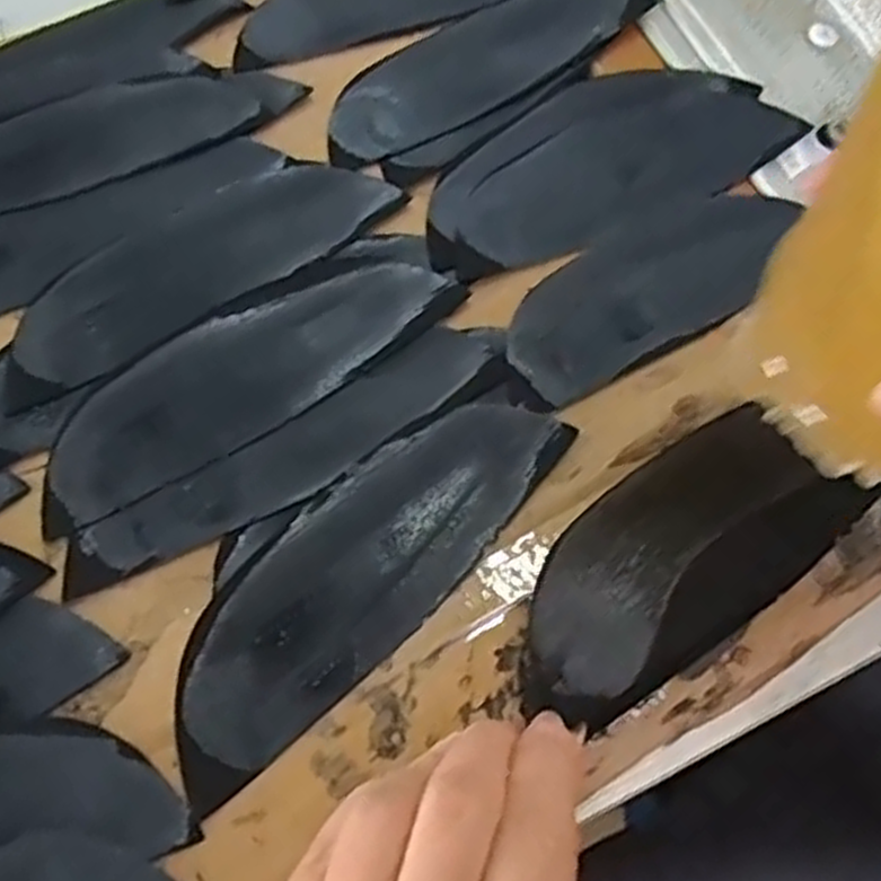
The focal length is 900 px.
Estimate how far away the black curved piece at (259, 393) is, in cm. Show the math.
Opposite edges: (45, 501), (463, 287)
True size ≈ 15.3 cm
Size in the image = √((463 - 45)² + (501 - 287)²) = 470 px
Depth = focal length · true size / size in the image = 900 · 15.3 / 470 = 29.3 cm
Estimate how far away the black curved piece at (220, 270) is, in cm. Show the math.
Opposite edges: (11, 404), (398, 190)
True size ≈ 15.4 cm
Size in the image = √((398 - 11)² + (404 - 190)²) = 442 px
Depth = focal length · true size / size in the image = 900 · 15.4 / 442 = 31.4 cm
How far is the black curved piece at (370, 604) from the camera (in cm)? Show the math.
Opposite edges: (190, 801), (567, 425)
True size ≈ 15.7 cm
Size in the image = √((567 - 190)² + (801 - 425)²) = 532 px
Depth = focal length · true size / size in the image = 900 · 15.7 / 532 = 26.6 cm
